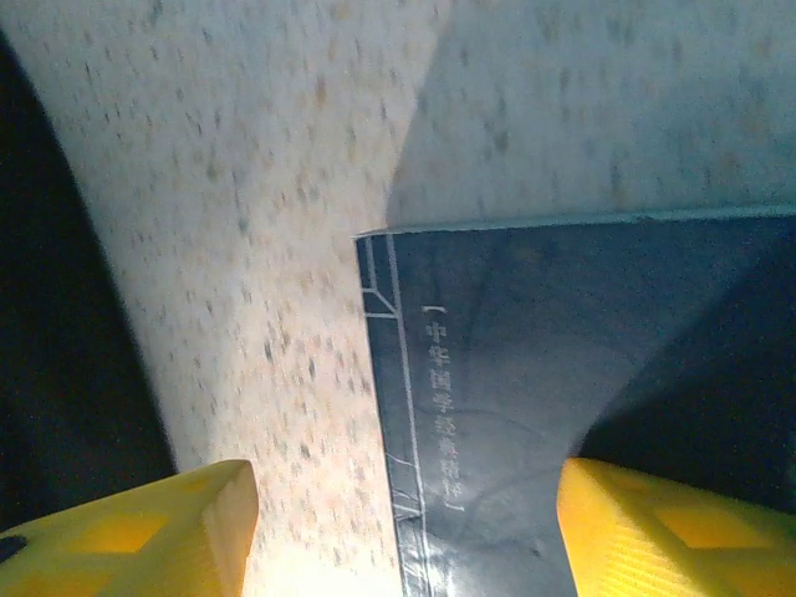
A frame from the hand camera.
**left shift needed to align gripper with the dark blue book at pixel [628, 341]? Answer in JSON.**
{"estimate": false}

